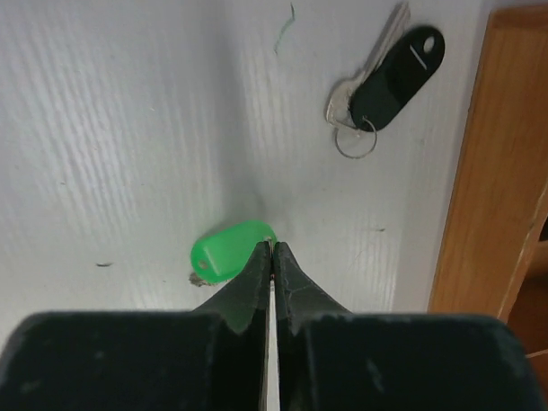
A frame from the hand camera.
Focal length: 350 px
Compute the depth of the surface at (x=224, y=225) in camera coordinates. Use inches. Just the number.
6.5
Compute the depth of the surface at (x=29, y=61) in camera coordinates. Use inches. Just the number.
4.7
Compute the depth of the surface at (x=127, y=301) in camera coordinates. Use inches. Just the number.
6.9
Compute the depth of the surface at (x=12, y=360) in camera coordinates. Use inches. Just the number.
1.2
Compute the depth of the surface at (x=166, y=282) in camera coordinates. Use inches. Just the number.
6.9
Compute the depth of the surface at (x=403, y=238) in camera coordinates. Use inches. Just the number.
7.7
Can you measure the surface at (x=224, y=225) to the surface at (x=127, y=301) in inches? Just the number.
2.6
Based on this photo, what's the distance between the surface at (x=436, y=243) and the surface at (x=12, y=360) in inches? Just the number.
8.2
